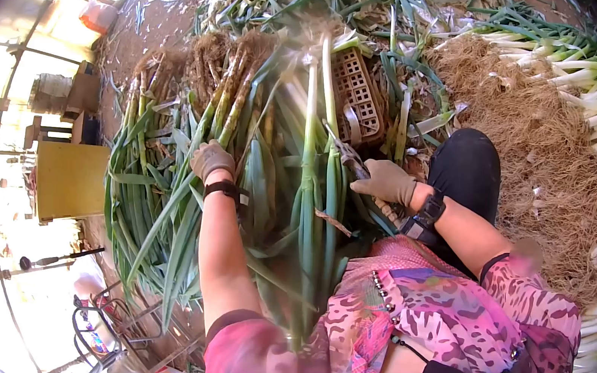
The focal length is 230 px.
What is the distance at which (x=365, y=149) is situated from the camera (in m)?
0.793

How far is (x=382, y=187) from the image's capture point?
390 mm

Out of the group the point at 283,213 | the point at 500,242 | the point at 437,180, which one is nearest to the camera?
the point at 500,242

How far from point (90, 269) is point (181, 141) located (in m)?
2.683

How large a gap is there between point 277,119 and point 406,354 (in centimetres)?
61.4

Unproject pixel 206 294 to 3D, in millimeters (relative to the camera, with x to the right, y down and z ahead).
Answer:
(-130, 151, 281)

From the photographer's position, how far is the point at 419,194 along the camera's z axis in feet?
1.151

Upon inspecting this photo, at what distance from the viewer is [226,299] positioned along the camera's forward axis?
270mm

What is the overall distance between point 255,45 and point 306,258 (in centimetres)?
66.2

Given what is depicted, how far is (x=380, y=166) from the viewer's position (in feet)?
1.357

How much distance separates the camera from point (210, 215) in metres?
0.368

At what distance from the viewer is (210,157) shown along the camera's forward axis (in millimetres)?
459

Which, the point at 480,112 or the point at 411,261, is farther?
the point at 480,112

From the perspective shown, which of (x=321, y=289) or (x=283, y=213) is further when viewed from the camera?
(x=283, y=213)

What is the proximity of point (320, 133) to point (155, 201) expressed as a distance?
57.3 cm

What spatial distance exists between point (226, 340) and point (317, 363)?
0.331 ft

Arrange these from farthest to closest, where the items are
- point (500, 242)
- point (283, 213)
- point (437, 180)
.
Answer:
point (283, 213), point (437, 180), point (500, 242)

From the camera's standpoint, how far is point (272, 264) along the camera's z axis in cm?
47.9

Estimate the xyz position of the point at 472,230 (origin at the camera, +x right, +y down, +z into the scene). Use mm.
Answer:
(278, 68, 289)

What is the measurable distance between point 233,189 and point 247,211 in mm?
68

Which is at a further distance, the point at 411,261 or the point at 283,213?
the point at 283,213

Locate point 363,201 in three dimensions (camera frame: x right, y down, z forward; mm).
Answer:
(170, 38, 586)

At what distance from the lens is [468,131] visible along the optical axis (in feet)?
1.176
